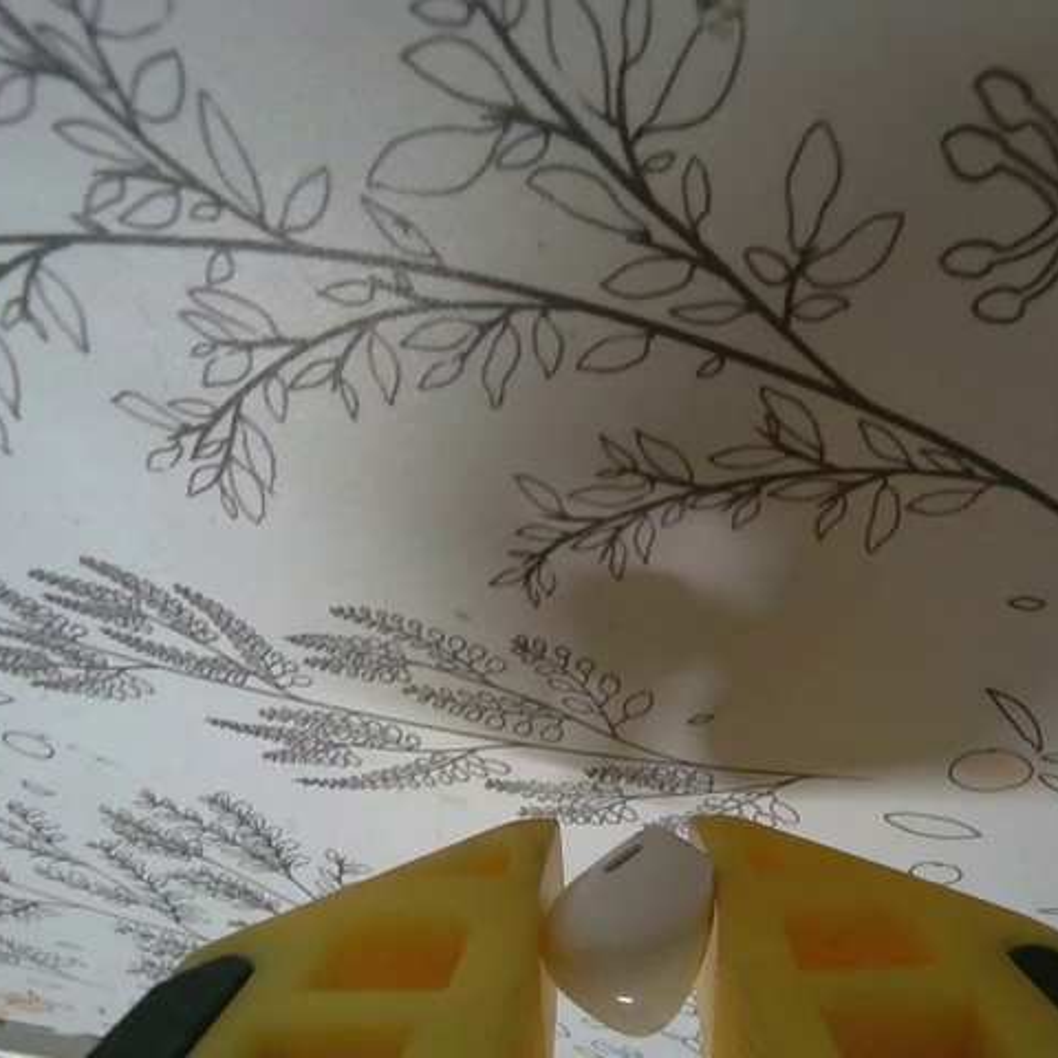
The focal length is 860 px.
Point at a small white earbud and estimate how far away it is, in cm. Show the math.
Pixel: (631, 924)
Edges: (582, 1007), (690, 845)
Apparent size = sqrt((690 - 582)^2 + (1007 - 845)^2) = 195 px
Real size ≈ 1.7 cm
Distance = focal length * real size / apparent size = 860 * 1.7 / 195 = 7.5 cm
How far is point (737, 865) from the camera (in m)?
0.078
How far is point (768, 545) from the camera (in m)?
0.074
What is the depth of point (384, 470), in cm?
7.3
